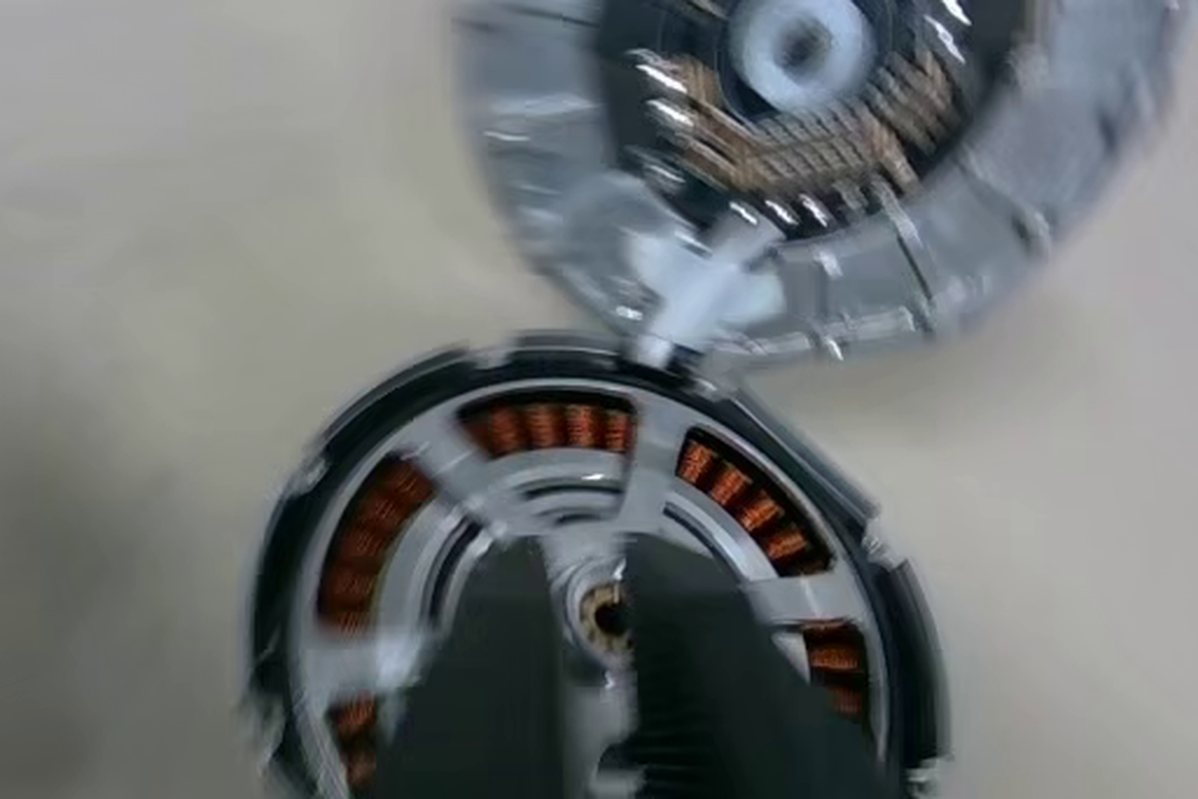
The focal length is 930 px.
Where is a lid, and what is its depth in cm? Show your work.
Pixel: (781, 129)
Edge pixels: (477, 141), (1133, 141)
Span in pixels = 1133 − 477 = 656 px
Real span ≈ 8.8 cm
Distance from the camera = focal length × real span ÷ span in pixels = 930 × 8.8 ÷ 656 = 12.5 cm
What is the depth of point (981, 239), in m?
0.130
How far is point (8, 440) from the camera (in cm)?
14.7
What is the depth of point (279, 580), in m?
0.116
